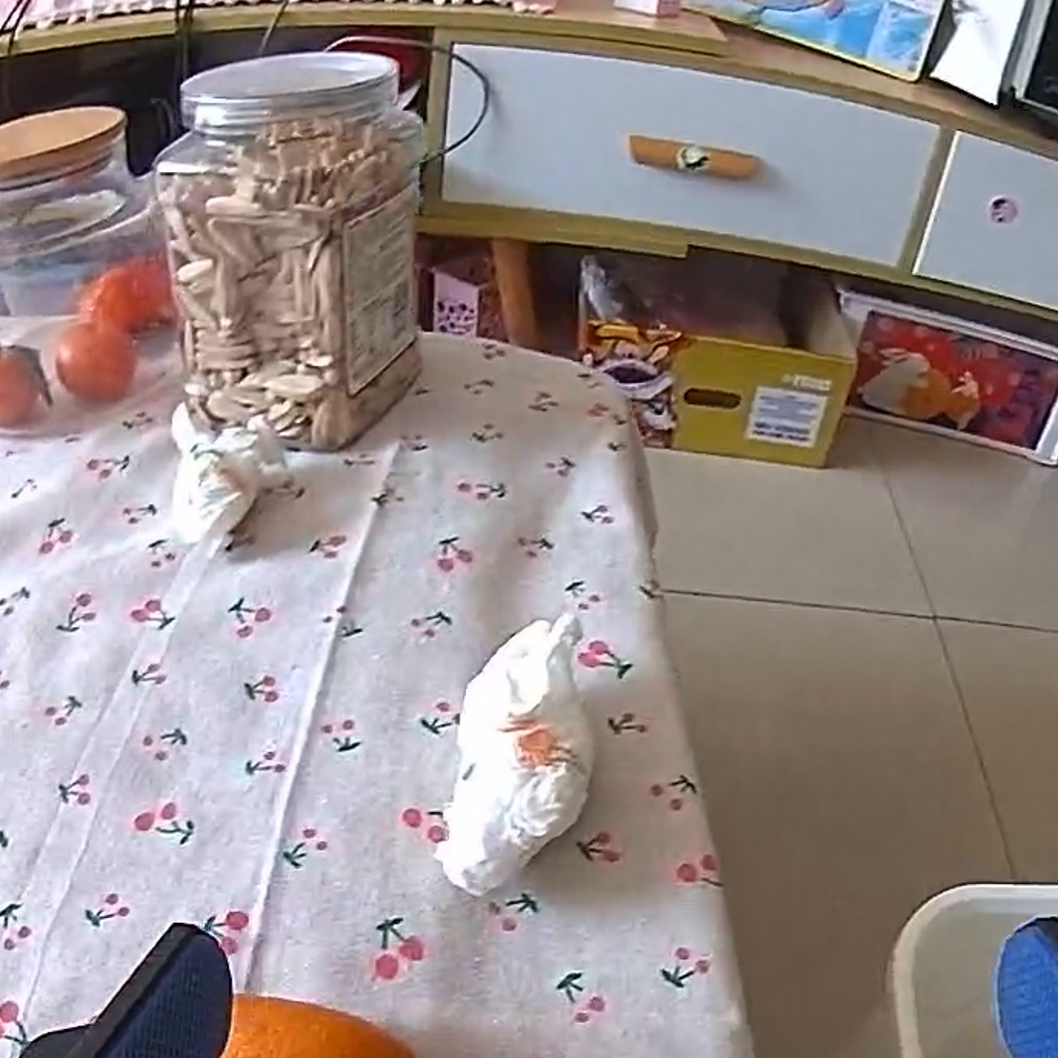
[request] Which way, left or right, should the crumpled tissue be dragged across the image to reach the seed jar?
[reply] left
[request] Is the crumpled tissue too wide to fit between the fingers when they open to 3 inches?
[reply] Nope
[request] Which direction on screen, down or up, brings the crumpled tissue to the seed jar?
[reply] up
